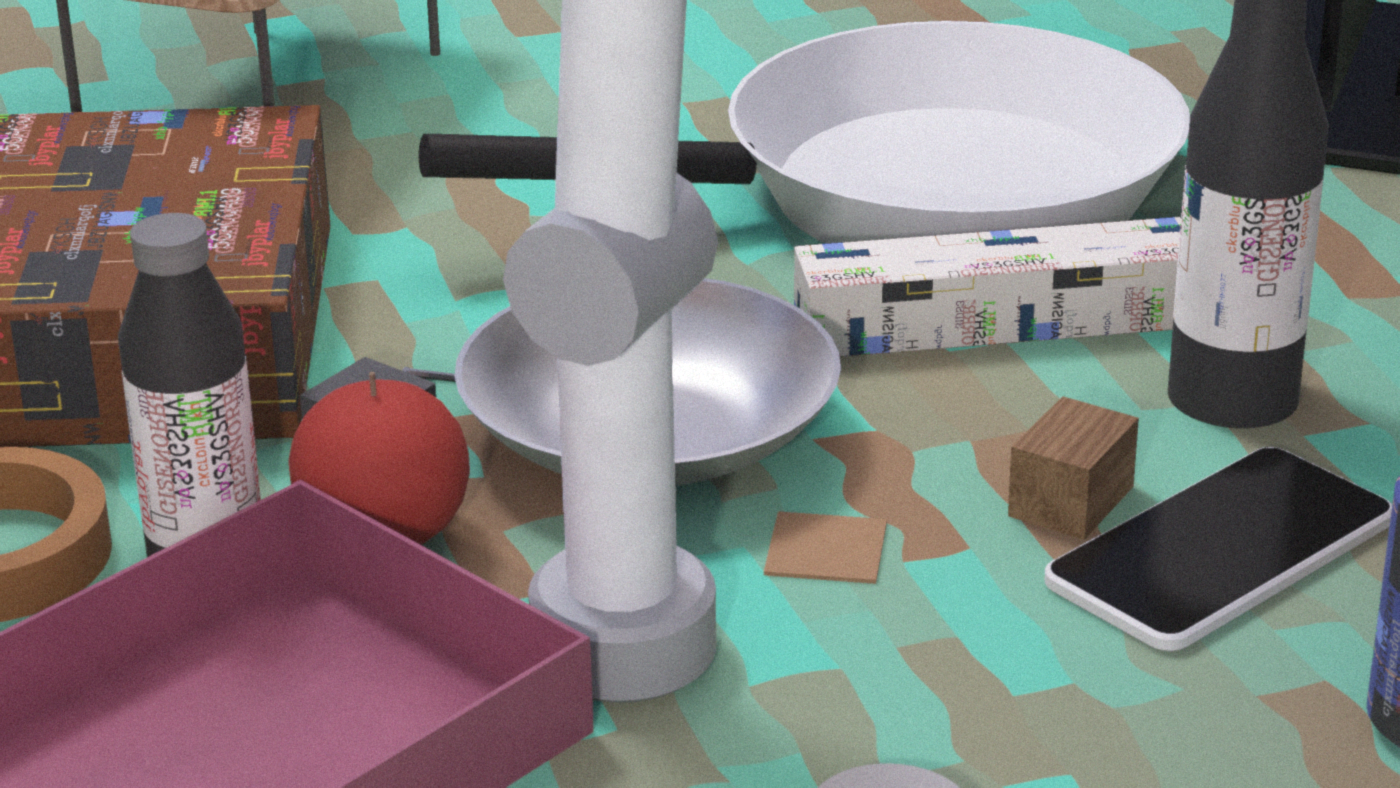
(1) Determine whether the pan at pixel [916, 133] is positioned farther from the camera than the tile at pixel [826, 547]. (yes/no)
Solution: Yes.
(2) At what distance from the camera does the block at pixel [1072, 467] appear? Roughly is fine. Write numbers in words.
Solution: One hundred eighteen centimetres.
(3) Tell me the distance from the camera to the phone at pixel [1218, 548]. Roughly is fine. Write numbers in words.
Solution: One hundred eighteen centimetres.
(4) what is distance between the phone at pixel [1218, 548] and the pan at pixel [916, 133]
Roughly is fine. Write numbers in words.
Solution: Forty-three centimetres.
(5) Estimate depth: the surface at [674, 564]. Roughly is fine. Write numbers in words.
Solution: One hundred ten centimetres.
